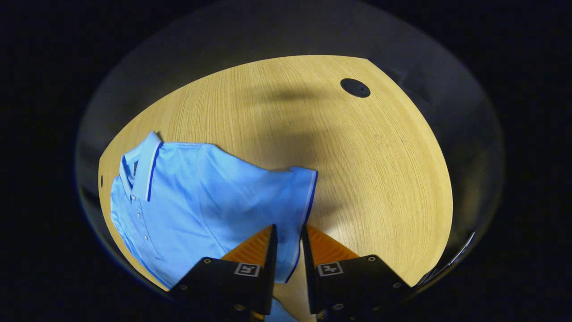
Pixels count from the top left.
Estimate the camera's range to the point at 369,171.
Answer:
0.148 m
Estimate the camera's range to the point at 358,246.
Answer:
0.126 m
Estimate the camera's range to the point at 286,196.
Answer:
0.143 m
